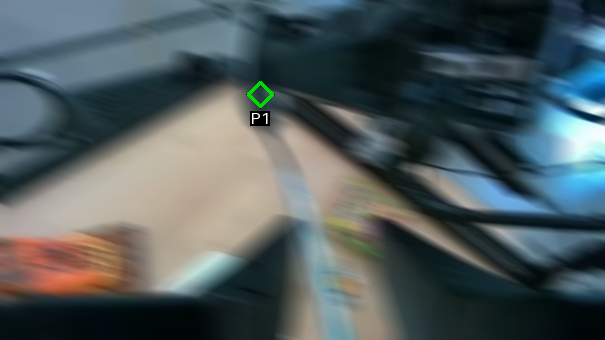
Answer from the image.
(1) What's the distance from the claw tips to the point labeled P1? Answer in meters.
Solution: 0.066 meters.
